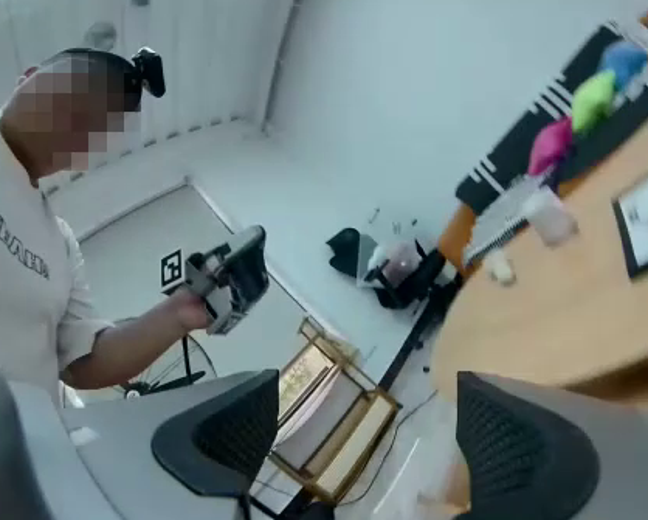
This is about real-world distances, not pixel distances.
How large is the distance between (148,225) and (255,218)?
0.98 meters

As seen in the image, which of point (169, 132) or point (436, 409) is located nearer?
point (436, 409)

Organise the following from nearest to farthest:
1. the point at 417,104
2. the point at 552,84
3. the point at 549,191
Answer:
the point at 549,191, the point at 552,84, the point at 417,104

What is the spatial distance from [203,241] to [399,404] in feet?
6.41

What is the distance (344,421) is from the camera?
138.7 cm

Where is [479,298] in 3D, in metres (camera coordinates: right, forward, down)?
(0.400, 0.521, 0.102)

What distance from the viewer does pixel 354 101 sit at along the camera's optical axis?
5.846 ft

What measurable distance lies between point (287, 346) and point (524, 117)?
87.96 inches

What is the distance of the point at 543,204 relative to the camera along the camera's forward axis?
0.34 metres

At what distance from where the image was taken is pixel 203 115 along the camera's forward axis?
6.955ft

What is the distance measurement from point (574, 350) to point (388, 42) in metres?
2.08

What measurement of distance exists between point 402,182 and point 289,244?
109.6cm

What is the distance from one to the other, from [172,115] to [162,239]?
1150 millimetres

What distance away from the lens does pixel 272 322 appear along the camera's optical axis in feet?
5.80

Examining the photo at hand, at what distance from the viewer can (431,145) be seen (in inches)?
61.03

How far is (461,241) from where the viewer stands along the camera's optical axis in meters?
1.24

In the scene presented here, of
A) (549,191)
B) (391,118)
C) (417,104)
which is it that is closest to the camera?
(549,191)

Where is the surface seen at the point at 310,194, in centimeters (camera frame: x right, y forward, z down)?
(-13.9, 231.5, -64.7)

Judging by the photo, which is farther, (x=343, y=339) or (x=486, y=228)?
(x=343, y=339)

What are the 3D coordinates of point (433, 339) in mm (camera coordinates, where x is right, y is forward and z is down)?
(814, 1599, 607)

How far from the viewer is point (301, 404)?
1.44m

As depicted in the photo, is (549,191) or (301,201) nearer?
(549,191)

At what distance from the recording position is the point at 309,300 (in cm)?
178.1
